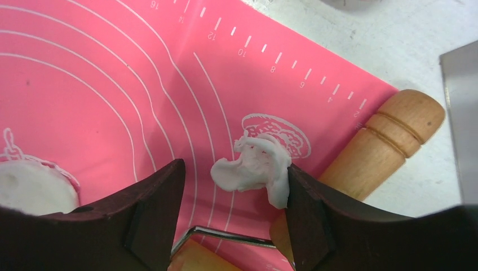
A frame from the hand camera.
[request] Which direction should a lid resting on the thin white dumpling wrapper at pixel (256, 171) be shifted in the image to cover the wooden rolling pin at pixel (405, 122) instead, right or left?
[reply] Right
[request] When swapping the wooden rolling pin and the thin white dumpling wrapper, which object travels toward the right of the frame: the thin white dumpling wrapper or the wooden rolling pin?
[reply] The thin white dumpling wrapper
